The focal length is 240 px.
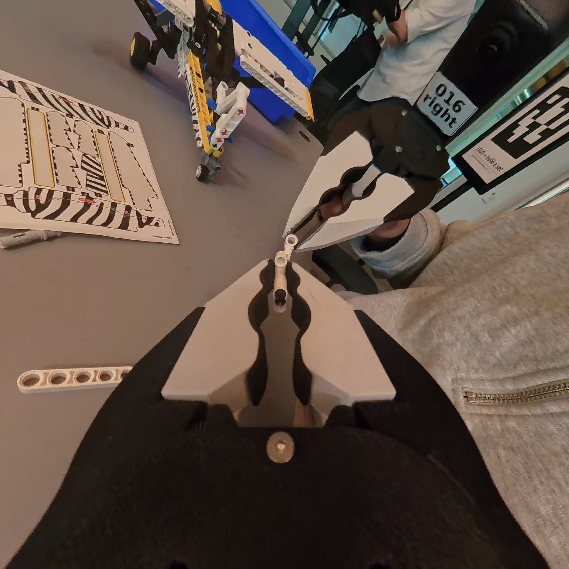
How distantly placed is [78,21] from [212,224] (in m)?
0.271

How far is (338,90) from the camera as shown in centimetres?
177.5

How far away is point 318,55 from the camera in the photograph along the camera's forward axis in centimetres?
399.1

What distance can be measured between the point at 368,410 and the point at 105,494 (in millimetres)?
57

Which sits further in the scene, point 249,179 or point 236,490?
point 249,179

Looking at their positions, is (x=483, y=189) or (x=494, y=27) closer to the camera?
(x=494, y=27)

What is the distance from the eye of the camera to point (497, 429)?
14.4 centimetres

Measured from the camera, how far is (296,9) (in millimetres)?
1248

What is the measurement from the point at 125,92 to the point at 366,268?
82.4 cm

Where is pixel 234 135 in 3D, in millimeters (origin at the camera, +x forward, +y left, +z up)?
(339, 71, 212)

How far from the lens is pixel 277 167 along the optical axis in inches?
14.72

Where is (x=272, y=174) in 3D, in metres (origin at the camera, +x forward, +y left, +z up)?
(0.351, 0.017, 0.161)

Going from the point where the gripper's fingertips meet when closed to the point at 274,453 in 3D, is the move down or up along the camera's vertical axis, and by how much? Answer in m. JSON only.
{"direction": "down", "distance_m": 0.050}

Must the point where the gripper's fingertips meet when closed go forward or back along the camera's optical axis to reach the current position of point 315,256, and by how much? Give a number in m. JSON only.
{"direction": "forward", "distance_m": 0.263}

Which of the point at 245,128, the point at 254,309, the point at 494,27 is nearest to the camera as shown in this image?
the point at 254,309

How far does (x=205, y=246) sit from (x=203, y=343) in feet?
0.441

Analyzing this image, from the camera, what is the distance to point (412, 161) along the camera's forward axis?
18.1 cm

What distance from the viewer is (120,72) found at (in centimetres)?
24.9

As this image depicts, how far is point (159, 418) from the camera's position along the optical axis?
59mm

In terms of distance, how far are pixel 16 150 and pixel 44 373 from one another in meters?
0.138

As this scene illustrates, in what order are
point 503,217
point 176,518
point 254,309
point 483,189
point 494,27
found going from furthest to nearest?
point 483,189, point 503,217, point 494,27, point 254,309, point 176,518

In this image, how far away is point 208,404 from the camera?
2.47 inches

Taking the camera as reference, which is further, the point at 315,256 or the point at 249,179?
the point at 315,256

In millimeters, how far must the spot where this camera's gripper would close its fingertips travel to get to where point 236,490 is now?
121

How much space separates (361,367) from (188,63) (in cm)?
30.3

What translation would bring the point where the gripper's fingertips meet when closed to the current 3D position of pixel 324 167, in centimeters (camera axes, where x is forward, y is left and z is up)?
(1.1, -2.8, 6.6)

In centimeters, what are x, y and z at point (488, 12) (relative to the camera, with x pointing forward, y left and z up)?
(12.8, -10.9, 14.6)
